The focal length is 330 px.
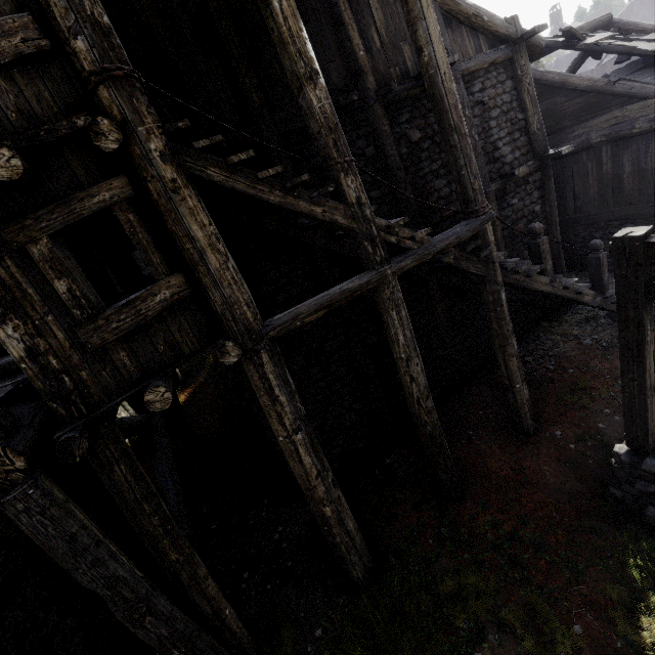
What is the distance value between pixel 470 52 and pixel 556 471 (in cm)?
973

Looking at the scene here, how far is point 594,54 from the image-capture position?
11.0 m

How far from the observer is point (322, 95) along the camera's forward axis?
4.39m

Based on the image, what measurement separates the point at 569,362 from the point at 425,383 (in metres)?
5.82

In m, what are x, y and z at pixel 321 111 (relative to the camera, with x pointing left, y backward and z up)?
(0.08, -4.43, 2.93)

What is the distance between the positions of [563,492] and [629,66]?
12578mm

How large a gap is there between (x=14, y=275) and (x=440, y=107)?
630 cm

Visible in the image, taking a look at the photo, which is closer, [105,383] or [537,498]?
[105,383]

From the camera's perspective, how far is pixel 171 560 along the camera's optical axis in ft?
15.1

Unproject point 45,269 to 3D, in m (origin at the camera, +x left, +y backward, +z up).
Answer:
(3.11, -3.61, 0.64)

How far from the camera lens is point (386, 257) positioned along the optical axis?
5.18 m

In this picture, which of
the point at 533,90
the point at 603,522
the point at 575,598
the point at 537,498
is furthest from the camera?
the point at 533,90

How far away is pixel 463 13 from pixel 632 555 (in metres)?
11.1

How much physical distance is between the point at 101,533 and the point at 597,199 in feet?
51.0

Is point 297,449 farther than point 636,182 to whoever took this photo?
No

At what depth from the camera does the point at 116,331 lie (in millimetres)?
3938

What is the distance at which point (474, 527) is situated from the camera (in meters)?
6.11

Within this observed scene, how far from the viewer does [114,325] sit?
3918mm

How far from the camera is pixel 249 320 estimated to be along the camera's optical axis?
4434 mm

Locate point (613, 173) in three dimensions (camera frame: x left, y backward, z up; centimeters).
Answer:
(-916, -1048, 493)

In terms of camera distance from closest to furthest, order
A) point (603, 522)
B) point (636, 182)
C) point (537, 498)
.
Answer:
point (603, 522), point (537, 498), point (636, 182)

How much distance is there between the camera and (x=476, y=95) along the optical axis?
26.8ft
